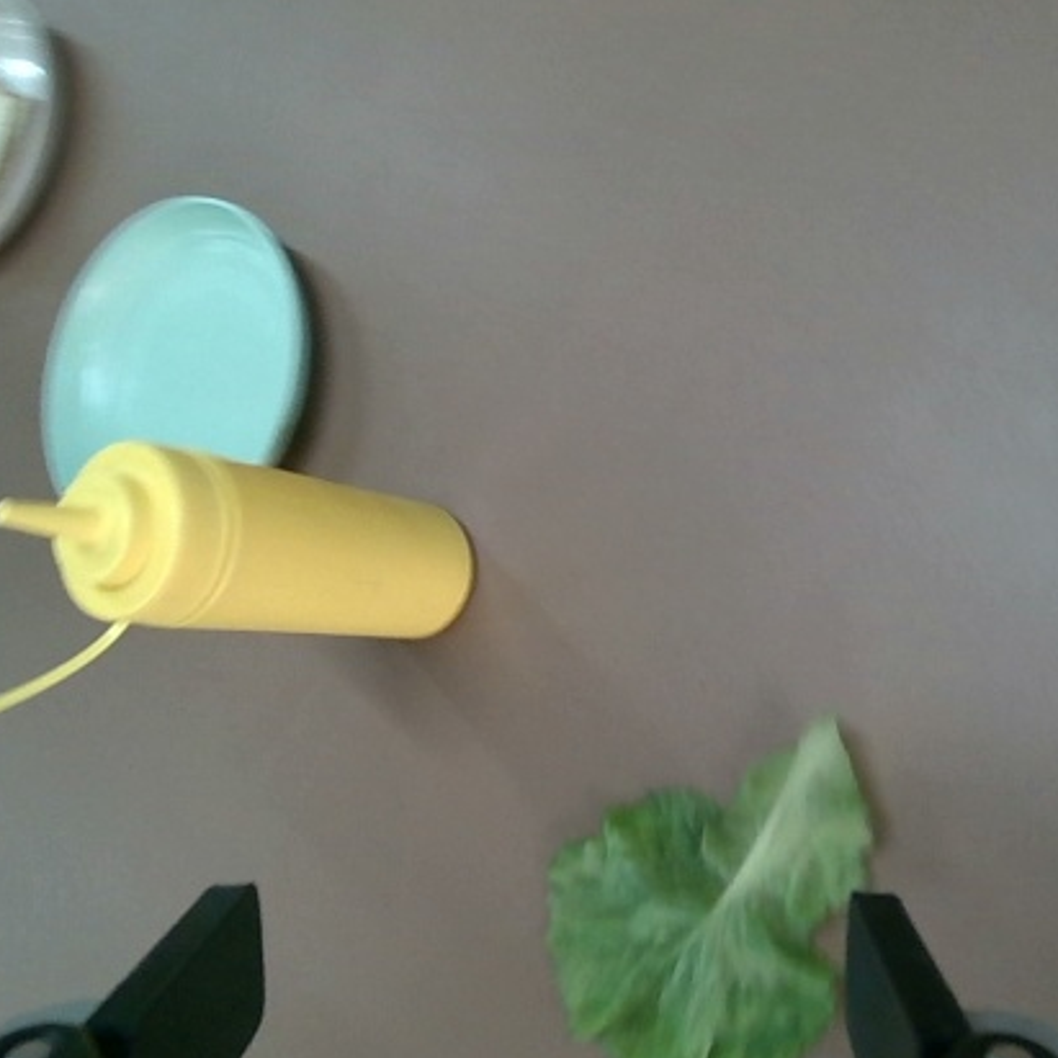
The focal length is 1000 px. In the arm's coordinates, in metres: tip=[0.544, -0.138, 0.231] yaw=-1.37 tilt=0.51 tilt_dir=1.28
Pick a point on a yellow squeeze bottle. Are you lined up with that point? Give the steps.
Yellow squeeze bottle: pixel (263, 544)
Spot straight below the gripper: (875, 773)
Error right in the image: about -0.183 m
Error up in the image: about 0.086 m
Image right, in the arm's axes = (cos(yaw), sin(yaw)) = (cos(-1.37), sin(-1.37)) = (0.199, -0.980)
Image up, in the arm's axes = (-sin(yaw), cos(yaw)) = (0.980, 0.199)
Move = error right * image right + error up * image up = -0.183 * (0.199, -0.980) + 0.086 * (0.980, 0.199) = (0.048, 0.196) m
Goal = tip + move = (0.544, -0.138) + (0.048, 0.196) = (0.592, 0.058) m
Distance to move = sqrt(0.048^2 + 0.196^2) = 0.202 m
Lined up (within 0.02 m)? 0.202 >= 0.02, so no
